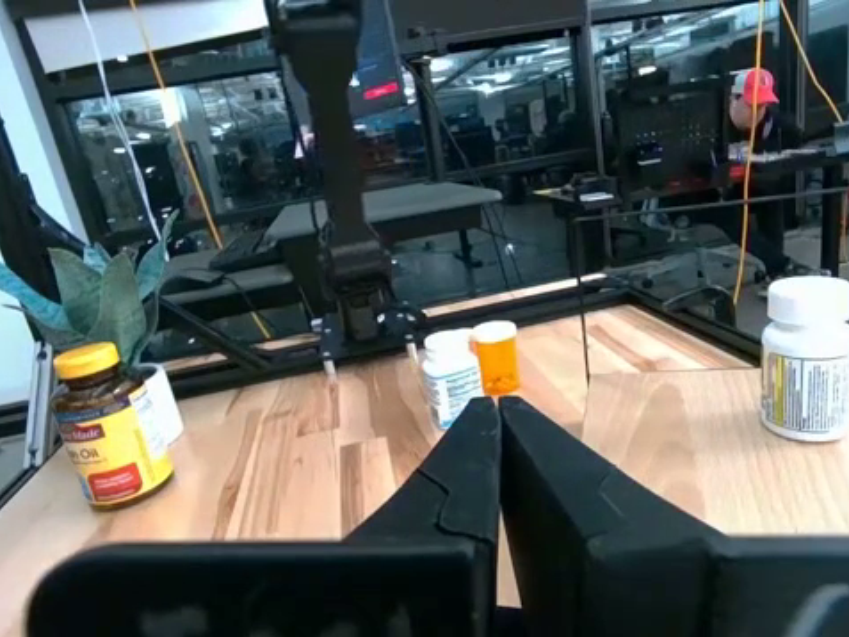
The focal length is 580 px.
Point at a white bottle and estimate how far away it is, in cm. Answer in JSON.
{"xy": [807, 337], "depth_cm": 33.8}
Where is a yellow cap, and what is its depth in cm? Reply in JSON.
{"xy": [88, 358], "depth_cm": 46.2}
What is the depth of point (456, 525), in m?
0.060
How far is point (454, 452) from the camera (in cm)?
8.0
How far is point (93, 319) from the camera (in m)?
0.534
